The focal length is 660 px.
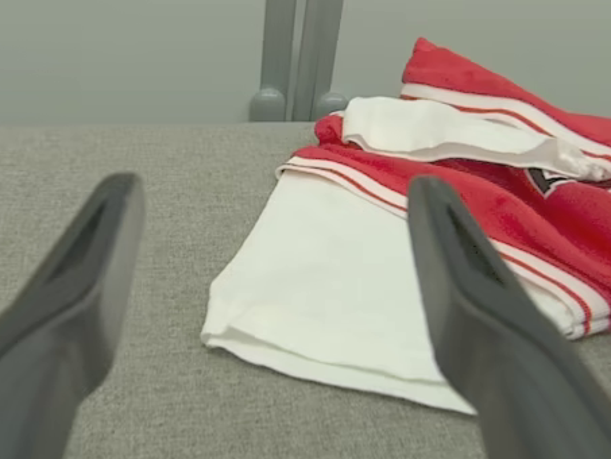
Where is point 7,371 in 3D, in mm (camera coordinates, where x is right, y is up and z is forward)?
(-31, -15, 67)

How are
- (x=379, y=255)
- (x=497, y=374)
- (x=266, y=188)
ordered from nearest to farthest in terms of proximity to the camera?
(x=497, y=374)
(x=379, y=255)
(x=266, y=188)

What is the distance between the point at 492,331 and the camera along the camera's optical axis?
8.2 centimetres

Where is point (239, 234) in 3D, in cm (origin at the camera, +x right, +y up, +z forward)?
(-2.9, -0.2, 29.2)

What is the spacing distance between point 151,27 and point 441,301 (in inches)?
24.10

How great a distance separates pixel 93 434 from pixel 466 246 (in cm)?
15.5

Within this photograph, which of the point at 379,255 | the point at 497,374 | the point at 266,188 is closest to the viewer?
the point at 497,374

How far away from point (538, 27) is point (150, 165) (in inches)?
21.39

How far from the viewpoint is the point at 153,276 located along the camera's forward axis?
10.37 inches

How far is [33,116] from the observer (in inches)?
26.40

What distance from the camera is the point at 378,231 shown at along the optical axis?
296 millimetres

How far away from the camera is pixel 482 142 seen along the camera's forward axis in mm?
324

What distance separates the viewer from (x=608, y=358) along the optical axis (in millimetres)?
256

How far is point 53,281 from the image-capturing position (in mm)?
80

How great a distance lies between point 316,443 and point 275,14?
1.741 ft

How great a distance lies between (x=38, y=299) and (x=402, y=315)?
192 mm

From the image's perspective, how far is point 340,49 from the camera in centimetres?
68.9

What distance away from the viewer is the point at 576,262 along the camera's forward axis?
269mm

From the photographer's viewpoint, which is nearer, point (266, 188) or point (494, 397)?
point (494, 397)

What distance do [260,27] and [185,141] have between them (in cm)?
34.1

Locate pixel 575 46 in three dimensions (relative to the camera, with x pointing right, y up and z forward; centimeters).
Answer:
(30.3, 20.7, 74.7)

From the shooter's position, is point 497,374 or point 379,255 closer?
point 497,374
